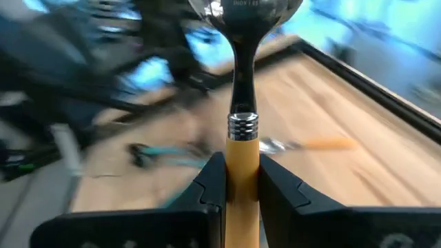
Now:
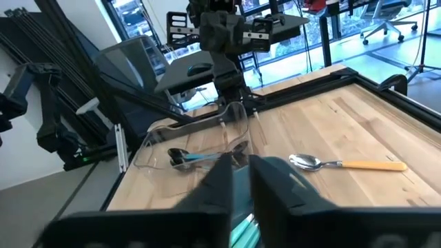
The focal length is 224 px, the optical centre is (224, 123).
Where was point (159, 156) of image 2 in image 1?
[115, 154]
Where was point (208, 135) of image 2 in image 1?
[166, 125]
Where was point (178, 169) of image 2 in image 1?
[140, 167]
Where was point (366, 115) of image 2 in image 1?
[319, 90]
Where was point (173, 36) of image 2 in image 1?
moved
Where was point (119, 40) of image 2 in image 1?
[37, 7]
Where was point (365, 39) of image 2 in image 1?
out of view
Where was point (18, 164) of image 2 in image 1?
out of view
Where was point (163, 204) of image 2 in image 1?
[129, 208]
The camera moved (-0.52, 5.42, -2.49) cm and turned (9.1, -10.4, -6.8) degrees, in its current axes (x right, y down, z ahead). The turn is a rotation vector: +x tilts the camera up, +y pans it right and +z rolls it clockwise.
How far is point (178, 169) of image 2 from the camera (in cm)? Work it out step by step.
In image 1: (140, 167)
Lens distortion: small
With the camera's turn undone = (140, 167) rotated by (-9.1, 10.4, 6.8) degrees = (175, 194)
Disparity in y = 194 - 169 = 25 px
Pixels from centre = 194 - 123 = 71 px
Depth = (focal length × move down - pixels from centre × move ahead) / disparity = (224 × 5.42 - 71 × (-2.49)) / 25 = (1214.08 - (-176.79)) / 25 = 1390.87 / 25 = 55.6 cm
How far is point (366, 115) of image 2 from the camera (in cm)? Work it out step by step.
In image 1: (319, 90)
Lens distortion: small
With the camera's turn undone = (319, 90) rotated by (-9.1, 10.4, 6.8) degrees = (372, 139)
Disparity in y = 139 - 115 = 24 px
Pixels from centre = 139 - 123 = 16 px
Depth = (focal length × move down - pixels from centre × move ahead) / disparity = (224 × 5.42 - 16 × (-2.49)) / 24 = (1214.08 - (-39.84)) / 24 = 1253.92 / 24 = 52.2 cm
